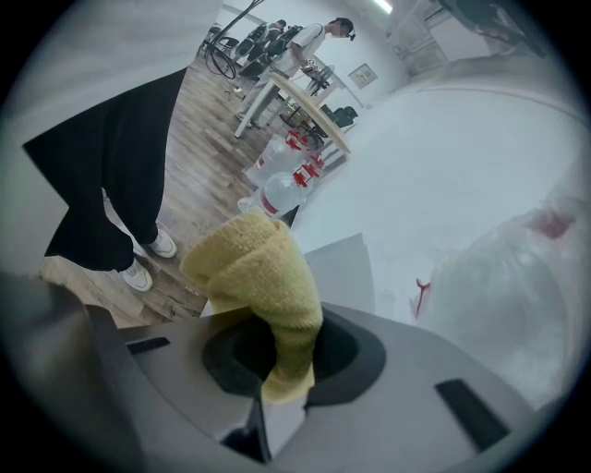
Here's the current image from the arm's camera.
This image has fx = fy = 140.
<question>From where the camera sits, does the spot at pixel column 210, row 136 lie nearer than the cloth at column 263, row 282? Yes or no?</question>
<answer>no</answer>
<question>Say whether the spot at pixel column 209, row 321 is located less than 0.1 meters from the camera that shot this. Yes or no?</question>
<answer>yes</answer>
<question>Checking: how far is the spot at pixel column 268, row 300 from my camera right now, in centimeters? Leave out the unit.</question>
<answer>6.5</answer>
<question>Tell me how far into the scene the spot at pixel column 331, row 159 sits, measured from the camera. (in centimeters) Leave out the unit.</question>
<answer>125.8</answer>
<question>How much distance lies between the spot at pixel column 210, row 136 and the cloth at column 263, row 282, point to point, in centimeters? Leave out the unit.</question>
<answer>156.8</answer>
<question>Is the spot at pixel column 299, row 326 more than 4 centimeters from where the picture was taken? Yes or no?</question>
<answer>yes</answer>
